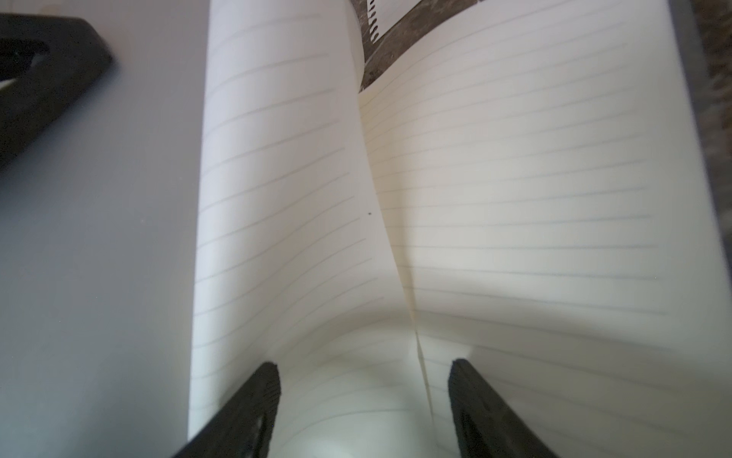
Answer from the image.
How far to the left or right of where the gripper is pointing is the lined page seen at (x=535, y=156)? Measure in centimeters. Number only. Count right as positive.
6.7
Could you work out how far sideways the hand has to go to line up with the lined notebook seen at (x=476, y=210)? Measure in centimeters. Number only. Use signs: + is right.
4.8
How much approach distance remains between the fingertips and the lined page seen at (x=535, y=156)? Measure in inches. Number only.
1.6
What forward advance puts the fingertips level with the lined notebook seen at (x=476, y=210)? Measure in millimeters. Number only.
40
